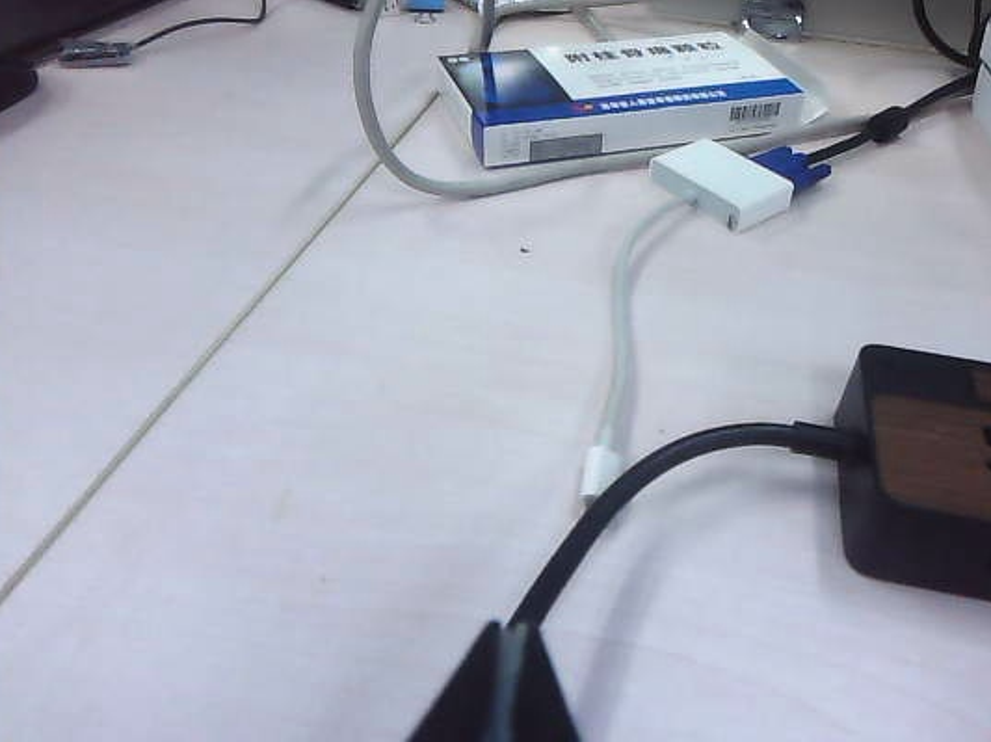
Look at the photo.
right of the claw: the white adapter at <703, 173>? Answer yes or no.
Yes.
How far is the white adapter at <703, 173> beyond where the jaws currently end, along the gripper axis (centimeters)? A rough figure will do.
Along the gripper's pointing direction, the white adapter at <703, 173> lies ahead of the fingertips by 32 cm.
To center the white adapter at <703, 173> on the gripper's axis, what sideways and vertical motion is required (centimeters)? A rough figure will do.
In the gripper's frame, pointing the fingers straight at the white adapter at <703, 173> calls for a shift of 6 cm to the right and 7 cm down.
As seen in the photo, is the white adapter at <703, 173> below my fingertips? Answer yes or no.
No.
